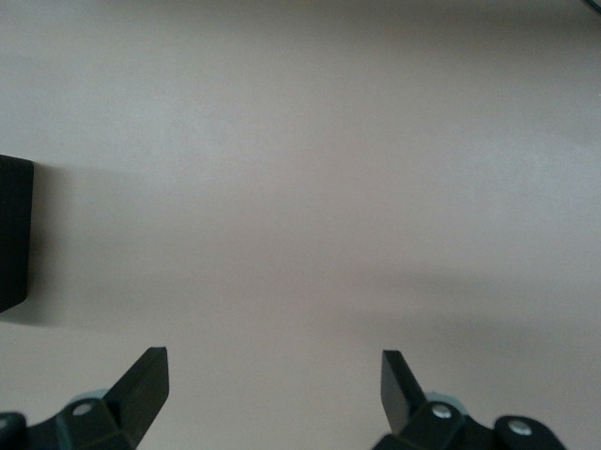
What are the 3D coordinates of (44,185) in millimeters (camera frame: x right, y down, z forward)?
(-394, -63, 549)

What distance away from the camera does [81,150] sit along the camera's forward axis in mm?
541

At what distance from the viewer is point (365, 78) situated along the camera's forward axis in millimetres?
511

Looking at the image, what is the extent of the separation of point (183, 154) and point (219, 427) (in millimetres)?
430

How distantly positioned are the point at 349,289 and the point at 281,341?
0.133 m

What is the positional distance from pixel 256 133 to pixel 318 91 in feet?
0.350

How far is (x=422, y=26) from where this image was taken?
1.641ft

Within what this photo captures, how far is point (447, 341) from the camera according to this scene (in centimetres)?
54.1

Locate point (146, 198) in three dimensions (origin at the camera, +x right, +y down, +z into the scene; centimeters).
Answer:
(-23.5, -4.2, 54.3)

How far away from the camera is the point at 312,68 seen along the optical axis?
1.683 ft

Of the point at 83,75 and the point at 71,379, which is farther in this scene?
the point at 71,379

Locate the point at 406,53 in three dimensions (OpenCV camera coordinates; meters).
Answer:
(0.144, -0.242, 0.505)

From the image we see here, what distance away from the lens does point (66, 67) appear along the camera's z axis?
0.530 meters

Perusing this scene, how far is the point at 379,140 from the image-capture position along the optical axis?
1.700 ft

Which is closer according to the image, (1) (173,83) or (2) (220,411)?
(1) (173,83)

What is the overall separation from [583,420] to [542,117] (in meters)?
0.455

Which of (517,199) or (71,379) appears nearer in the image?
(517,199)

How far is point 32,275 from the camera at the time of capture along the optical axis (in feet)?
1.850

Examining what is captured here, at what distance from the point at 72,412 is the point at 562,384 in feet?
2.151

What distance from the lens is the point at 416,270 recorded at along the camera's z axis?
53.4cm

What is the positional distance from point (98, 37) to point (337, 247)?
1.524 feet
